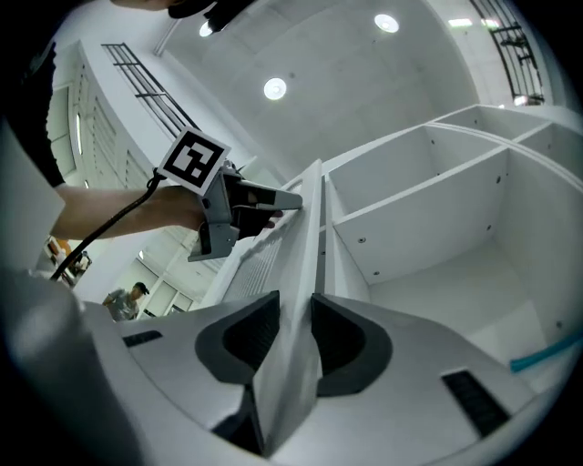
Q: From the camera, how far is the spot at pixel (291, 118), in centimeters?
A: 361.1 cm
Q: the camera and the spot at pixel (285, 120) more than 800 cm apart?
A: no
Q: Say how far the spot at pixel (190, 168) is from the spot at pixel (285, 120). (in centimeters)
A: 479.3 cm
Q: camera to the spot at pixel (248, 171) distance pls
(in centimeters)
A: 381.6 cm
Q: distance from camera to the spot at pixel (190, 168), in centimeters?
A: 12.0 cm
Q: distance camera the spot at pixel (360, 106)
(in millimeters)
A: 3032 mm
